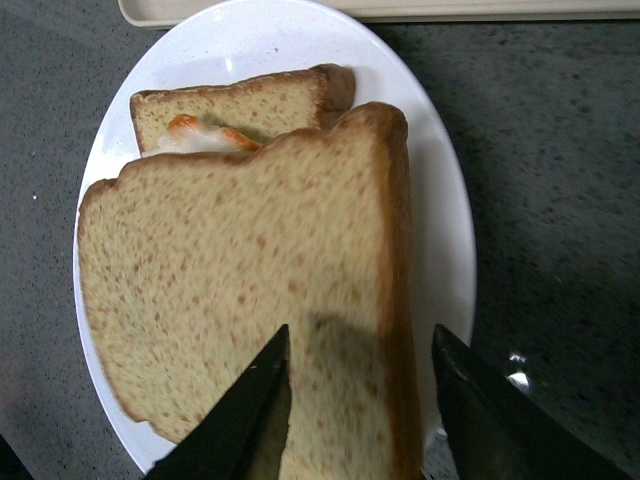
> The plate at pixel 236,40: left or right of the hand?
left
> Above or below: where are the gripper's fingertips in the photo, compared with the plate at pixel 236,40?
below
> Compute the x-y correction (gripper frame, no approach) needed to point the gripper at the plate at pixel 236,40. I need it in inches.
left 1.7in, then up 2.4in
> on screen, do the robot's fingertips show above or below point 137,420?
above
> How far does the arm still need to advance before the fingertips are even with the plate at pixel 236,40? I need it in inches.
about 4.3in
